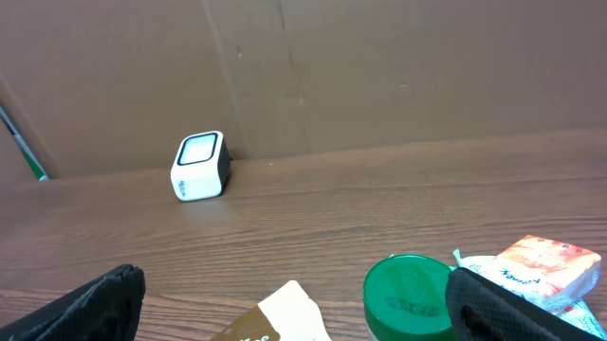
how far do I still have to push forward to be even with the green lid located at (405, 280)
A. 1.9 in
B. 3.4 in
B

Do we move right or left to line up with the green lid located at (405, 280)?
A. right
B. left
A

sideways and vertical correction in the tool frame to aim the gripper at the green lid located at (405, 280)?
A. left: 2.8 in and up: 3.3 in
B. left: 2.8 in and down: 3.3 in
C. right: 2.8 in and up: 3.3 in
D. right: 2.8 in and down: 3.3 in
D

